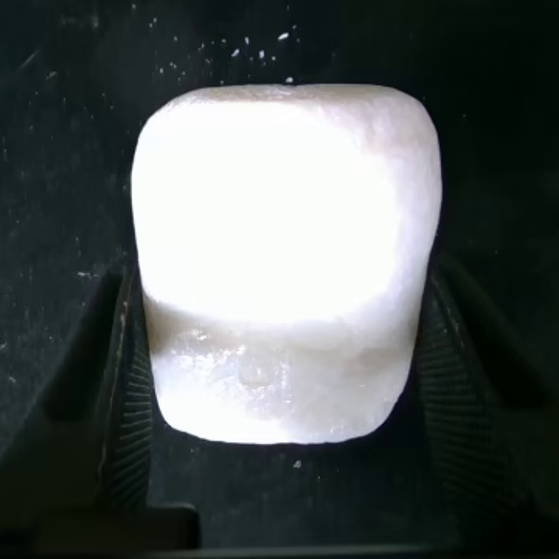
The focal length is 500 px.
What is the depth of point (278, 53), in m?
0.099
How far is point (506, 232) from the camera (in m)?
0.117
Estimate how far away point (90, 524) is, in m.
0.067
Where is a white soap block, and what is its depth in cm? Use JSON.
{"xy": [286, 173], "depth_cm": 9.4}
